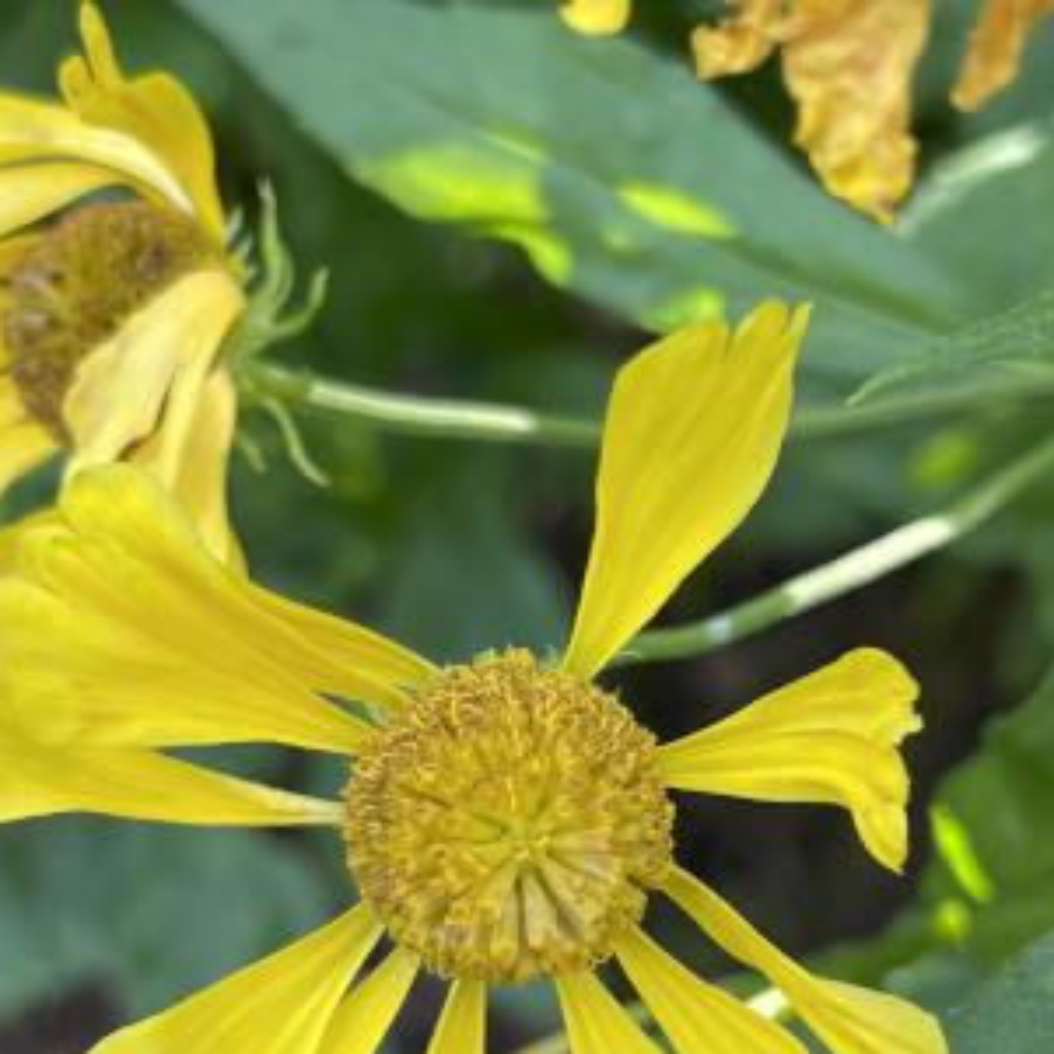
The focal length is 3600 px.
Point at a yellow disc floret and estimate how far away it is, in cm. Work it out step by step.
Pixel: (509, 821)
Edge pixels: (376, 908), (646, 733)
Apparent size = √((646 - 376)² + (908 - 733)²) = 322 px
True size ≈ 1.4 cm
Distance from the camera = focal length × true size / apparent size = 3600 × 1.4 / 322 = 15.7 cm
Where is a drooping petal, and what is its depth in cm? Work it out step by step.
Pixel: (155, 635)
Edge pixels: (1, 579), (365, 730)
Apparent size = √((365 - 1)² + (730 - 579)²) = 394 px
True size ≈ 1.7 cm
Distance from the camera = focal length × true size / apparent size = 3600 × 1.7 / 394 = 15.5 cm
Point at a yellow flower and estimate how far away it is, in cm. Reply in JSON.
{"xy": [456, 884], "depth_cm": 16.0}
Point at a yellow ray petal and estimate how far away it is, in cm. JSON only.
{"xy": [71, 772], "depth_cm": 15.6}
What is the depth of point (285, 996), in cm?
16.3
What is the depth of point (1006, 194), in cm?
18.7
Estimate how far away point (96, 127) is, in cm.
16.8
